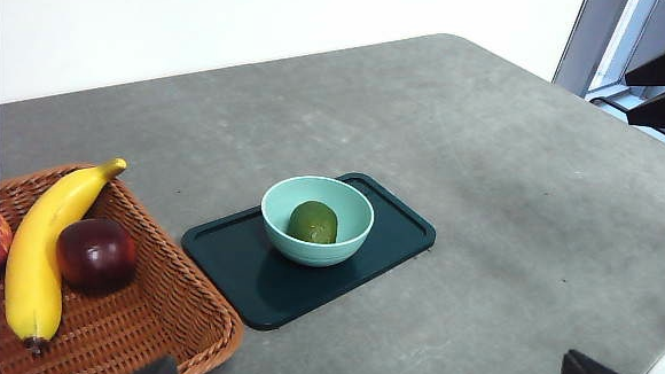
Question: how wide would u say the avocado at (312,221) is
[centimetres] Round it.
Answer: 5 centimeters

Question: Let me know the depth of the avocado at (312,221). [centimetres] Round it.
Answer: 56 centimeters

